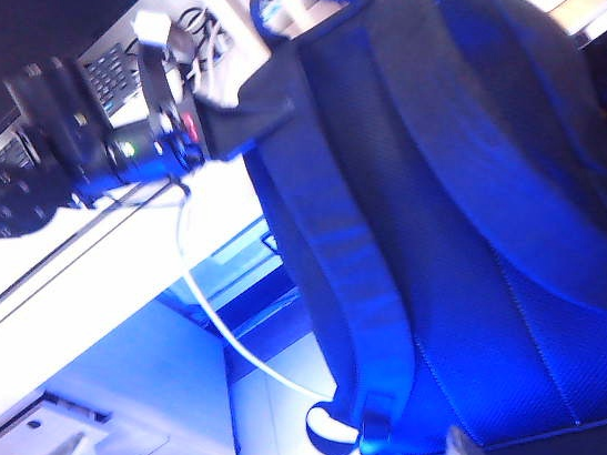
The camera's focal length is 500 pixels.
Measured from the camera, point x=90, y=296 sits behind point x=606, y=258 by 32.6 centimetres.
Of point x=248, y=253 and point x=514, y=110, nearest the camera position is point x=514, y=110.
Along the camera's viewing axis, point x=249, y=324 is 159.8 centimetres out.
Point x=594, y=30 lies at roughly 49.4 centimetres from the camera.
